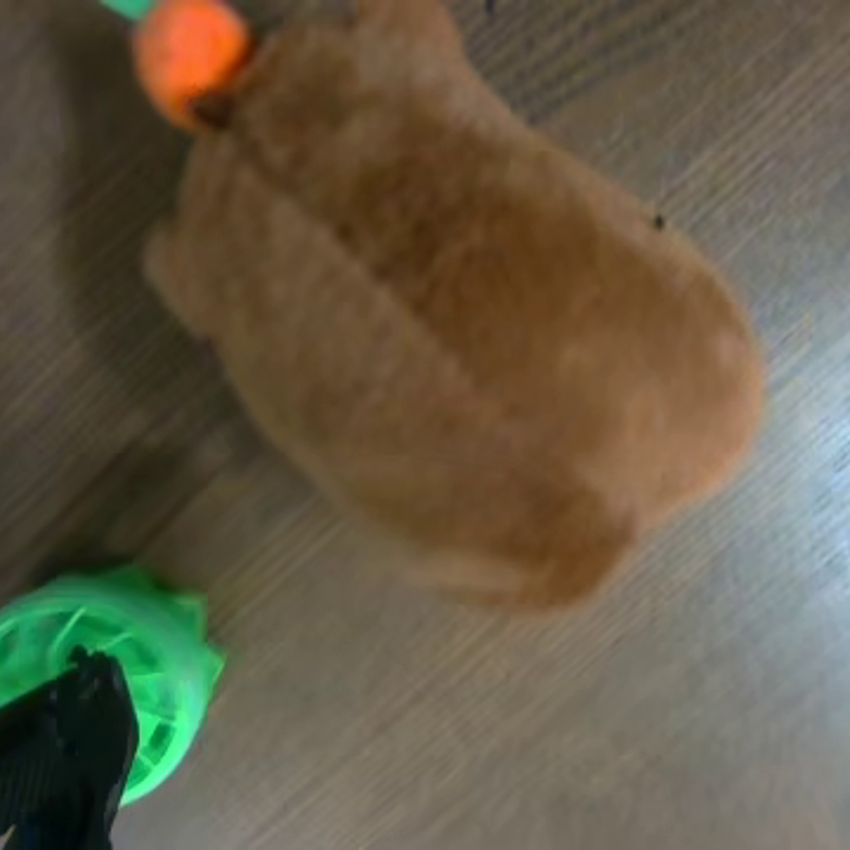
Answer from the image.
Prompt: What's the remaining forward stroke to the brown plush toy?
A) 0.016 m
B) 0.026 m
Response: B) 0.026 m

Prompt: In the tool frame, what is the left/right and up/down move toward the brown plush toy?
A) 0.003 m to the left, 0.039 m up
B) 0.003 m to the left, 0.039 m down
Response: A) 0.003 m to the left, 0.039 m up

